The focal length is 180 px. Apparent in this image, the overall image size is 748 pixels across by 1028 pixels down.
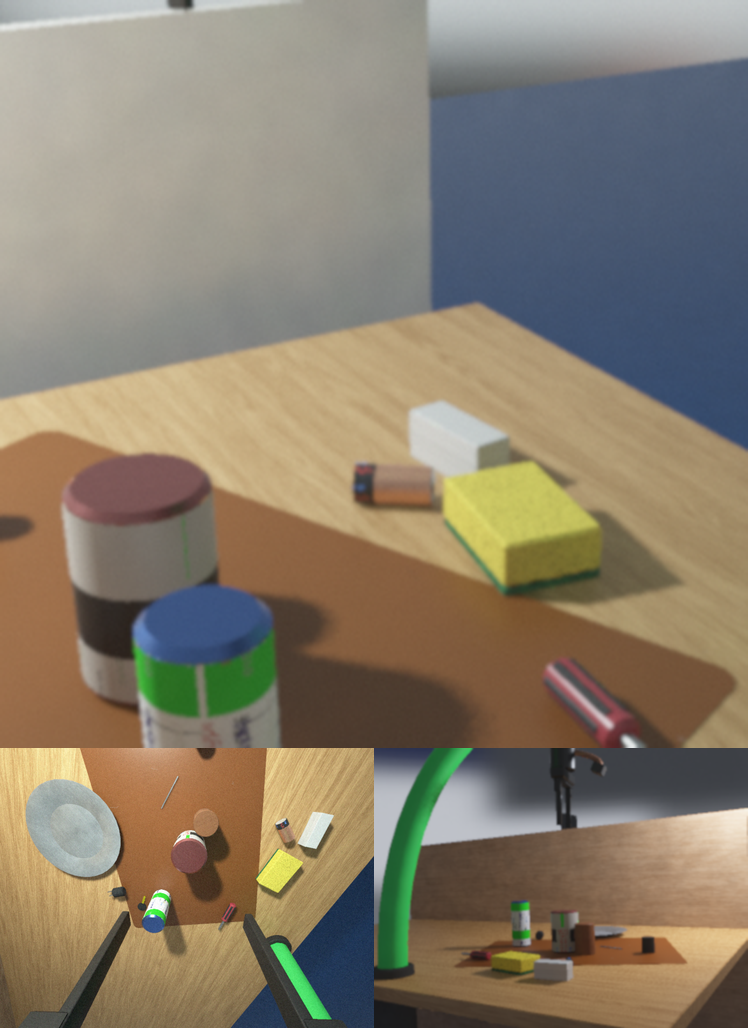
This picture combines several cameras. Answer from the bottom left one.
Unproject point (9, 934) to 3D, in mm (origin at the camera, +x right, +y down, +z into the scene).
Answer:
(-625, 165, 623)

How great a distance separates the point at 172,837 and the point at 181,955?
0.409m

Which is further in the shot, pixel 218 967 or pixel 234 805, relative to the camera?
pixel 218 967

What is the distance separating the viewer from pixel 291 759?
375 millimetres

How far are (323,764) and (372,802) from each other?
14.5 centimetres

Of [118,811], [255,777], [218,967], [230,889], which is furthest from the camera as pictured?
[218,967]

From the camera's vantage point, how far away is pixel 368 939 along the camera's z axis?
59.80 inches

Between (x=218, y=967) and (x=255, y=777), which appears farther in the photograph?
(x=218, y=967)

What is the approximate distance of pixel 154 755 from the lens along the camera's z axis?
379 mm

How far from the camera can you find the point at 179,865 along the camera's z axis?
1.209ft

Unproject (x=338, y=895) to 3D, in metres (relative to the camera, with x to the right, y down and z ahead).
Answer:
(0.423, 0.021, 0.504)

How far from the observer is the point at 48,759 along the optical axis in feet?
1.282

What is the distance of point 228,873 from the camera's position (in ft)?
1.604

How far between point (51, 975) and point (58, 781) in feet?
2.341

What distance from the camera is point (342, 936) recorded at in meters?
1.516

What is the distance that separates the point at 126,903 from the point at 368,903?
1.761m

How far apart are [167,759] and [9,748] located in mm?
340

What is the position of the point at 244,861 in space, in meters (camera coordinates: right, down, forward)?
(0.149, -0.069, 0.472)

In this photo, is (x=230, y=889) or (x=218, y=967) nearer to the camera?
(x=230, y=889)

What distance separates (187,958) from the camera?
63.6cm

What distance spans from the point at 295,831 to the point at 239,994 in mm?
626

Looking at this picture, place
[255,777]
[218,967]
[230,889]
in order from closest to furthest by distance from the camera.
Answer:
[255,777]
[230,889]
[218,967]

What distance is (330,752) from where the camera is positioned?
0.367 m
